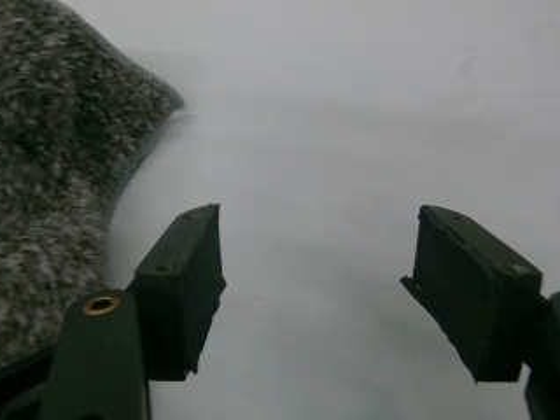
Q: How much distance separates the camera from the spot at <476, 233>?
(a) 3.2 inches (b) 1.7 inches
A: (a)
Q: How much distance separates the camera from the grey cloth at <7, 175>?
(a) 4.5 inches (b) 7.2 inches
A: (a)
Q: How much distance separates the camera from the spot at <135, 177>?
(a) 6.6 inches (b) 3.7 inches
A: (a)
